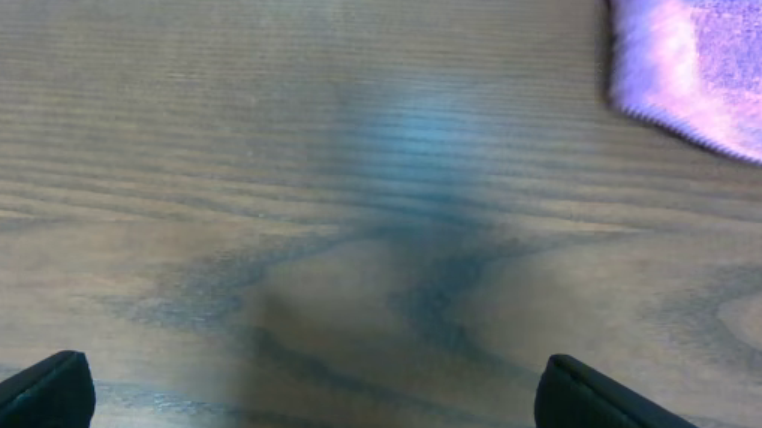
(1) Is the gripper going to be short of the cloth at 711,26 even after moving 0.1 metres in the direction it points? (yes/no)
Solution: Yes
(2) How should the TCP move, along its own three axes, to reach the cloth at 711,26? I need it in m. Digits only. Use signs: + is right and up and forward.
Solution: 0.210, 0.046, 0.197
